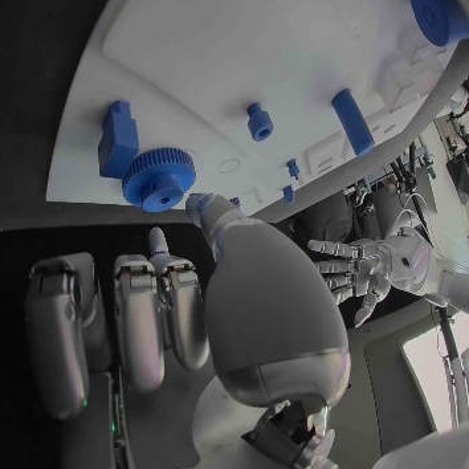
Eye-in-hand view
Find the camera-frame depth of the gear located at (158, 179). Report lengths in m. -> Approx. 0.121 m.
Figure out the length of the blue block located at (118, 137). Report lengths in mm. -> Approx. 30 mm.
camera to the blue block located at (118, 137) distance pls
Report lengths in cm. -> Approx. 6.4 cm.
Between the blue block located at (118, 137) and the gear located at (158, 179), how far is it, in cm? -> Approx. 5.7 cm.
